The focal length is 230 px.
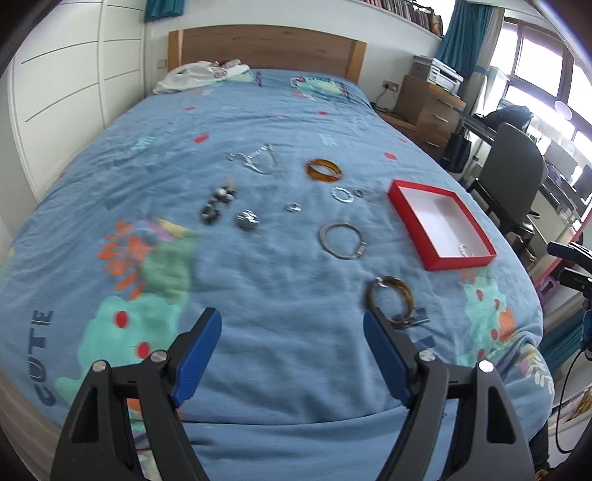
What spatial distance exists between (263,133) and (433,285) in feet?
1.772

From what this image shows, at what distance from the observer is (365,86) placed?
1.551 metres

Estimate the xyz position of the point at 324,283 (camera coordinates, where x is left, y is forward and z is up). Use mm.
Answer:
(-40, 288, -44)

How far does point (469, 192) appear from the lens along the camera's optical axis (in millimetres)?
1074

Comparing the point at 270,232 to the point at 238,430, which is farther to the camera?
the point at 270,232

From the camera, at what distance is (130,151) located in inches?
17.69

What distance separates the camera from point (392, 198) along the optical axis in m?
0.427

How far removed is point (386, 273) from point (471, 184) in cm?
128.4

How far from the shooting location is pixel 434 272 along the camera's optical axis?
0.325 meters

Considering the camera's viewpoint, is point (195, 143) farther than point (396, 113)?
No

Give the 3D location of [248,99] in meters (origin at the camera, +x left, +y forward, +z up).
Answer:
(0.198, 0.843, 0.668)

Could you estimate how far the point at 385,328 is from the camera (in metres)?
0.091

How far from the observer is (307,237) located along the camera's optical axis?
1.100ft

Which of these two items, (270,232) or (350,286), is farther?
(270,232)

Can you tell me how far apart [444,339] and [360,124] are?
85.7 centimetres

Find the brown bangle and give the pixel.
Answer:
[390, 296]

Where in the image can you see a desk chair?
[515,174]

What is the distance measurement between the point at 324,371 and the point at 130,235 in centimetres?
33.2

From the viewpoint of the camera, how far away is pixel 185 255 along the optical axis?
28.2 centimetres
